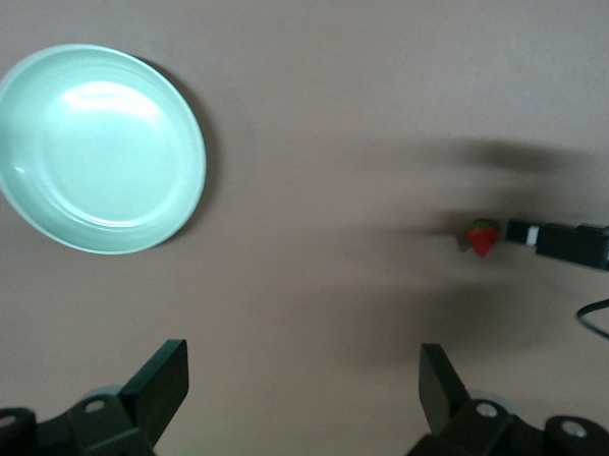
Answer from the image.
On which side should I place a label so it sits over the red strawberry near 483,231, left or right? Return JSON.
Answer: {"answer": "right"}
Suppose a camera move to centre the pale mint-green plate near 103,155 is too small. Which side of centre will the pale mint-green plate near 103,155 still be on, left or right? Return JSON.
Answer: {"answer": "left"}
